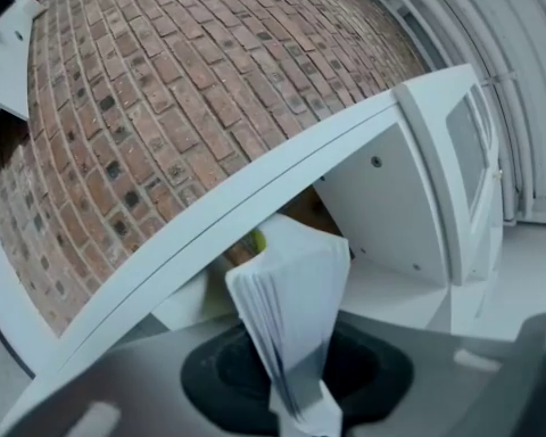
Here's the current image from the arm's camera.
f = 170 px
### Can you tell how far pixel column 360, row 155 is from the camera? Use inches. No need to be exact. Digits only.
8

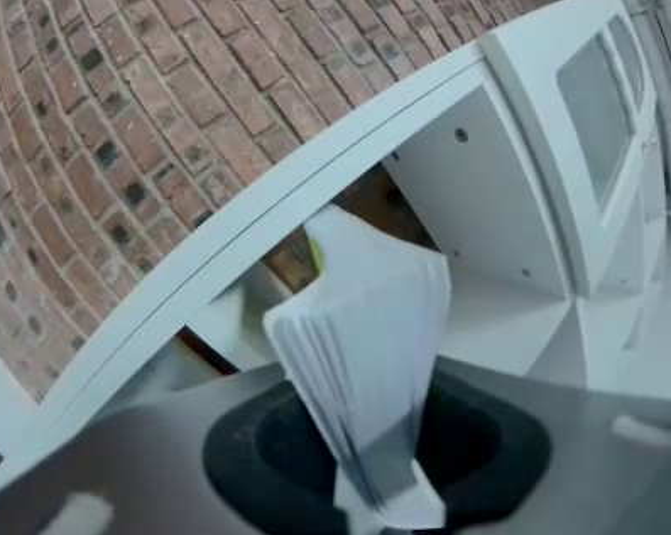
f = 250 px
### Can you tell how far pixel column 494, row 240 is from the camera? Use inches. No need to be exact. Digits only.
11

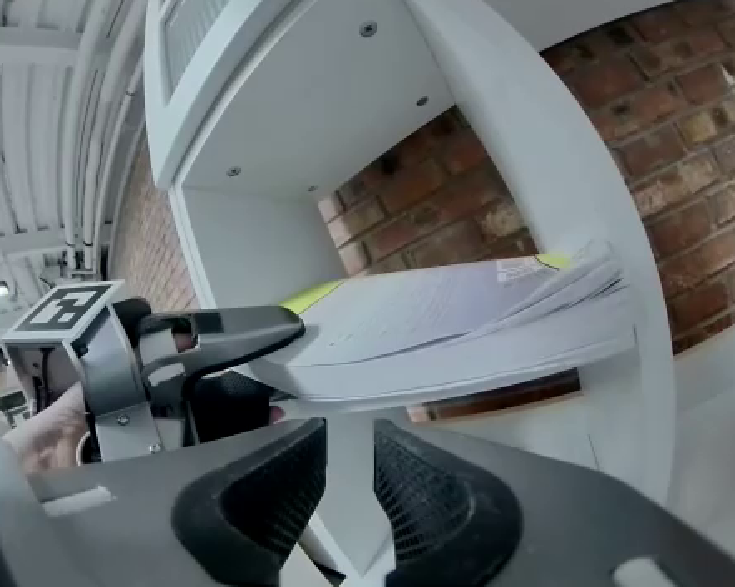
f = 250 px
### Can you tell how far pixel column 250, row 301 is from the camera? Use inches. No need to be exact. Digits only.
10

